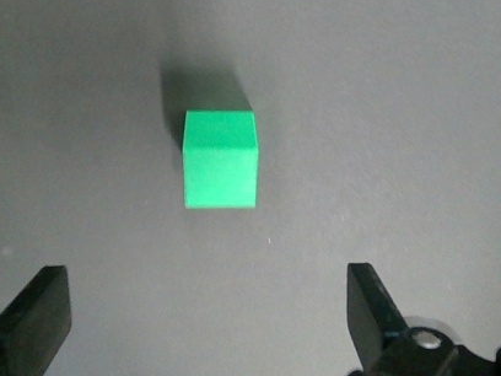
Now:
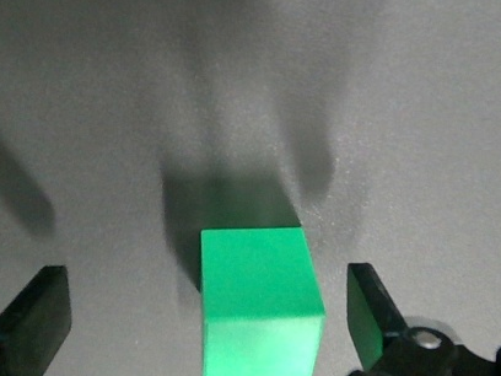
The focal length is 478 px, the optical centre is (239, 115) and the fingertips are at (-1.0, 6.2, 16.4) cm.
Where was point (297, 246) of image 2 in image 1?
[248, 119]
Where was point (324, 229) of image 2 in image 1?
[267, 113]
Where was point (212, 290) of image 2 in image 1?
[190, 137]
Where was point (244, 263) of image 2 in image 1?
[214, 127]
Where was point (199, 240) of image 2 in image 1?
[184, 117]
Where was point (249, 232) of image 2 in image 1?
[218, 113]
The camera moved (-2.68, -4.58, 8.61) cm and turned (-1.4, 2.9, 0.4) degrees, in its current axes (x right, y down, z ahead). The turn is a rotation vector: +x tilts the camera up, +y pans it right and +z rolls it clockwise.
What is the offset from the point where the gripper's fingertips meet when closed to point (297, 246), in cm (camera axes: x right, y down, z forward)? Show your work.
In image 1: (248, 119)
Lens distortion: small
With the camera's turn undone = (248, 119) rotated by (1.4, -2.9, -0.4) degrees = (224, 107)
Shift in y = 107 - 246 = -139 px
Pixels from centre = 107 - 115 = -8 px
Depth = (focal length × move down - pixels from centre × move ahead) / shift = (478 × (-4.58) - (-8) × 8.61) / (-139) = (-2189.24 - (-68.88)) / (-139) = -2120.36 / (-139) = 15.3 cm
Right of the camera = (x - centre x) × depth / focal length = (297 - 239) × 15.3 / 478 = 1.9 cm
Down from the camera = (y - centre y) × depth / focal length = (246 - 115) × 15.3 / 478 = 4.2 cm
From the fingertips = (right, down, depth) - fingertips = (1.9, 4.2, 15.3) - (-1.0, 6.2, 16.4) = (2.9, -2.0, -1.1) cm
Between the fingers? no
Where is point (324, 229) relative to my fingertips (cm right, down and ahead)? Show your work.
In image 1: (267, 113)
Lens distortion: small
With the camera's turn undone = (267, 113) rotated by (1.4, -2.9, -0.4) degrees = (243, 101)
Shift in y = 101 - 229 = -128 px
Pixels from centre = 101 - 115 = -14 px
Depth = (focal length × move down - pixels from centre × move ahead) / shift = (478 × (-4.58) - (-14) × 8.61) / (-128) = (-2189.24 - (-120.54)) / (-128) = -2068.7 / (-128) = 16.2 cm
Right of the camera = (x - centre x) × depth / focal length = (324 - 239) × 16.2 / 478 = 2.9 cm
Down from the camera = (y - centre y) × depth / focal length = (229 - 115) × 16.2 / 478 = 3.9 cm
From the fingertips = (right, down, depth) - fingertips = (2.9, 3.9, 16.2) - (-1.0, 6.2, 16.4) = (3.9, -2.3, -0.2) cm
Between the fingers? no
